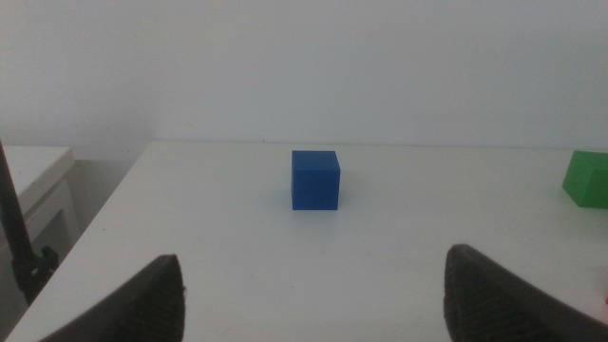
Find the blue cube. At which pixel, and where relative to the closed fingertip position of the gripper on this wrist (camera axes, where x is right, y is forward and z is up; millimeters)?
(315, 179), offset (9, 349, 22)

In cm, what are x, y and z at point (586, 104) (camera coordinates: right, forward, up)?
(41.2, 62.9, 9.6)

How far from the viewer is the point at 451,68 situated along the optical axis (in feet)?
1.981

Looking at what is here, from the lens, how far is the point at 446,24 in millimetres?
577

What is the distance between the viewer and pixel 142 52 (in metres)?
0.590

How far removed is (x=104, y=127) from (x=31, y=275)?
0.254 m

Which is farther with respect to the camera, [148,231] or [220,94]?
[220,94]

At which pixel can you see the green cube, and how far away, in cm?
[587, 178], 49.4 cm

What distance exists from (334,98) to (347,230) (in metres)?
0.235

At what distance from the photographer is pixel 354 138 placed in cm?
65.0

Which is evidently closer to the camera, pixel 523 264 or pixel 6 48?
pixel 523 264

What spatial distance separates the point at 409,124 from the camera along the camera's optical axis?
0.641 meters

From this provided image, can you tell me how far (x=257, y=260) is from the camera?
0.409 meters

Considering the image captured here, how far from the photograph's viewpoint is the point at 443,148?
2.143 ft

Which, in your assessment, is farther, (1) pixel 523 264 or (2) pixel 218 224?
(2) pixel 218 224

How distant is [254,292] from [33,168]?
0.372 meters

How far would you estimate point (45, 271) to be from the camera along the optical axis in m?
0.457

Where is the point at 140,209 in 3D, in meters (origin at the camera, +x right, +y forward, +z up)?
(-0.183, 0.485, -0.043)

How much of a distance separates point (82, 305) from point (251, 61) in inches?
14.70
